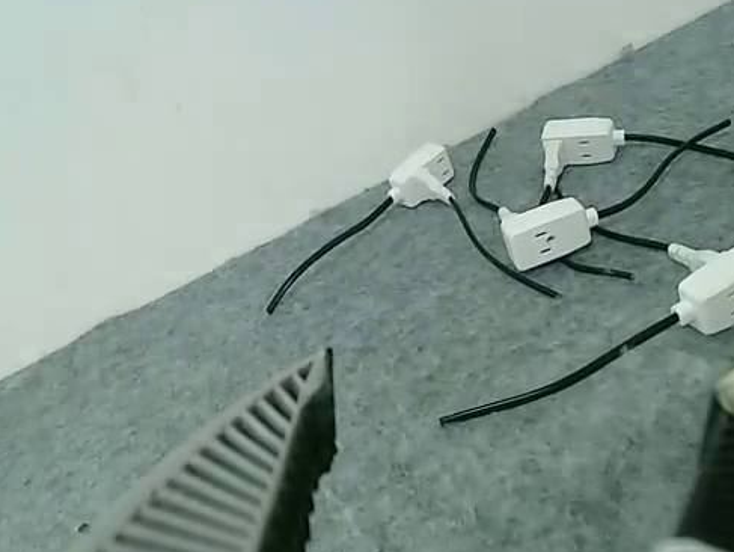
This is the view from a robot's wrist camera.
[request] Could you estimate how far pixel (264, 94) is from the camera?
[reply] 19.8 in.
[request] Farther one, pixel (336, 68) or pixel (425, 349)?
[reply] Pixel (336, 68).
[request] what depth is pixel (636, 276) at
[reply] 15.1 in.
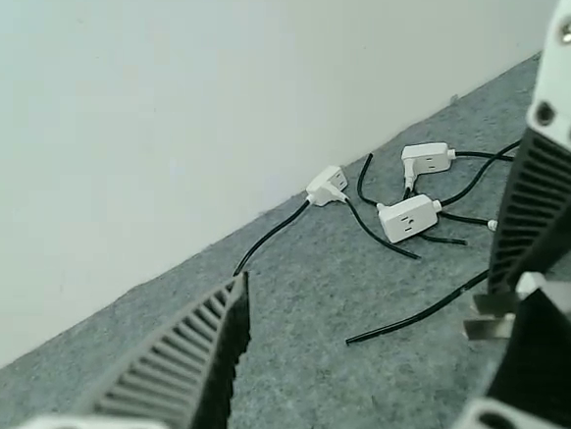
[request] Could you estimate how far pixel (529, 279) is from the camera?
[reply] 4.8 in.
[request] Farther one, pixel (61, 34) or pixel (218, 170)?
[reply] Pixel (218, 170).
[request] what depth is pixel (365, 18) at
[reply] 20.5 in.
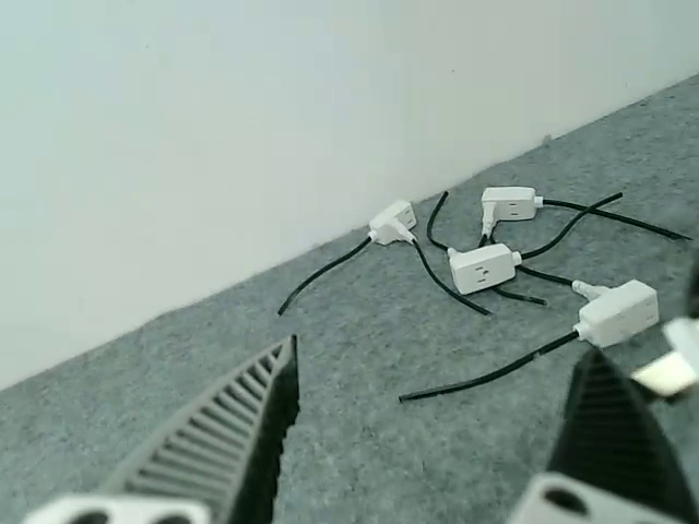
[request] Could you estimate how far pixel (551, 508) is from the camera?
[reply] 2.9 in.
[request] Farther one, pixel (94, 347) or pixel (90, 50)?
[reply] Pixel (94, 347).
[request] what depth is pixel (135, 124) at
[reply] 17.8 in.
